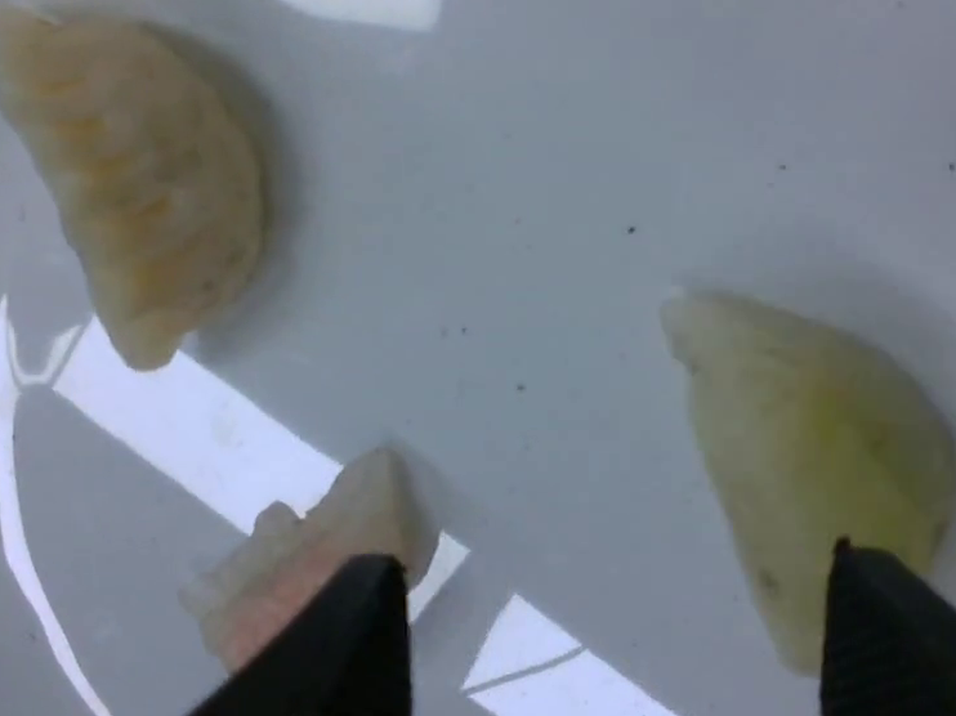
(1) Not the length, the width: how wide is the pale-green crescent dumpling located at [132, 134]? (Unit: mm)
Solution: 28 millimetres
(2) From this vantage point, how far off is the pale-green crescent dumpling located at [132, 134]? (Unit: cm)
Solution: 17.4 centimetres
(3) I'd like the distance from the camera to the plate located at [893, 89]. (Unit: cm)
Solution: 15.1 centimetres
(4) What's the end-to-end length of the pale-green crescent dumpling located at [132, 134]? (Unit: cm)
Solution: 4.9 centimetres
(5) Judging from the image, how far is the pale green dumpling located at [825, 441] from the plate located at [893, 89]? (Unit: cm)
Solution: 4.8 centimetres
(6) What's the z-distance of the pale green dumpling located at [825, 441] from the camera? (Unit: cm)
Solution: 16.0 centimetres
